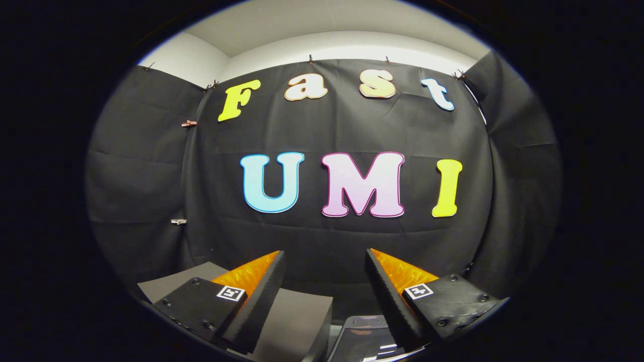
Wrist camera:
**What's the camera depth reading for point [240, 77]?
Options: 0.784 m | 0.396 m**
0.784 m

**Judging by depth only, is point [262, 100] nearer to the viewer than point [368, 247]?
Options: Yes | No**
No

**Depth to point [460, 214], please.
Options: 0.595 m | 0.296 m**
0.595 m

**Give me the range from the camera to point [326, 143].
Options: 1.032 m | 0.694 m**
0.694 m

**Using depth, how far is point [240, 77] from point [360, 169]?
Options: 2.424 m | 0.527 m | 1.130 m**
1.130 m

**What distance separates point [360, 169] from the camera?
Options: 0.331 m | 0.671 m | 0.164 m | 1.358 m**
0.671 m

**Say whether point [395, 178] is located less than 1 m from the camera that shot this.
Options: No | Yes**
Yes

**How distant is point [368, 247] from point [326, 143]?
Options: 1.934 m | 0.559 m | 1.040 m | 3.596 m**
0.559 m

